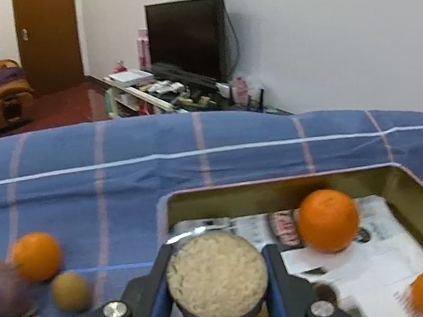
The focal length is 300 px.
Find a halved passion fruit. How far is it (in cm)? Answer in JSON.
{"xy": [217, 280], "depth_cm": 9.3}
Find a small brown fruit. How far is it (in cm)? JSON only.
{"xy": [71, 290], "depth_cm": 16.3}
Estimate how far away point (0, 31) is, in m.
2.817
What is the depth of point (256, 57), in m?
1.419
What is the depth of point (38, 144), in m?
0.250
